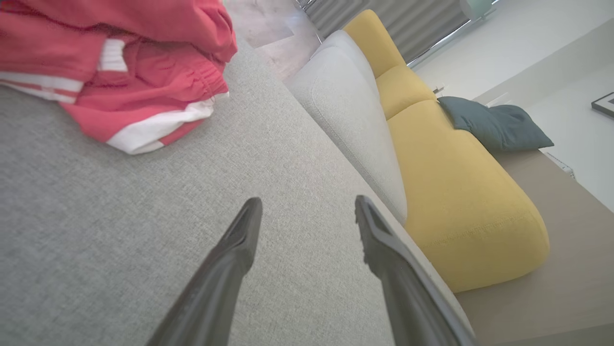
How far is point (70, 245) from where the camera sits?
4.38 inches

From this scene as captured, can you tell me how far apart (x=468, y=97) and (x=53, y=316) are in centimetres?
220.1

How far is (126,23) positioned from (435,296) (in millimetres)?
206

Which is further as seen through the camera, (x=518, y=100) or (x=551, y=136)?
(x=518, y=100)

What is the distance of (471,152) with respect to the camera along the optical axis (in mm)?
923

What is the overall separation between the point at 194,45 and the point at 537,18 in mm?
2919

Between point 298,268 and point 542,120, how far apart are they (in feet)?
6.688

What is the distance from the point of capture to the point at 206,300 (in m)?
0.061

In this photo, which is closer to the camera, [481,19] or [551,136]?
[551,136]

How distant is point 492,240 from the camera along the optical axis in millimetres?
673

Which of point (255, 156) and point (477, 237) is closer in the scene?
point (255, 156)

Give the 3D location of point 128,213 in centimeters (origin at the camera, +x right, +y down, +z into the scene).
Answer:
(-10.4, 1.8, 13.5)

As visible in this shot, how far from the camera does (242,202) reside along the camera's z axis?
19.8 cm

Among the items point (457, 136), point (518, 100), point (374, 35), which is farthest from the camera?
point (374, 35)

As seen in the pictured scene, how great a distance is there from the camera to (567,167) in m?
0.898

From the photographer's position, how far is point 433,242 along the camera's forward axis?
2.463ft

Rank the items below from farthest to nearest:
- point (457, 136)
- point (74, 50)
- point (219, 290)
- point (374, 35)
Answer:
1. point (374, 35)
2. point (457, 136)
3. point (74, 50)
4. point (219, 290)

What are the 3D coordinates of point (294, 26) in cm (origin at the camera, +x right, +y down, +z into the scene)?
(-12.0, -153.3, 226.8)

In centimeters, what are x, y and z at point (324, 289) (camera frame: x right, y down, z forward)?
(1.7, 10.1, 22.4)

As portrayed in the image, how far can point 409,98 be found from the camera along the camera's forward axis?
1634 mm

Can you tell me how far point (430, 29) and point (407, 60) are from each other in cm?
43.9

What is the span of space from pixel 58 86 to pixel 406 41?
12.594ft

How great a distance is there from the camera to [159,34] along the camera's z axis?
6.00 inches
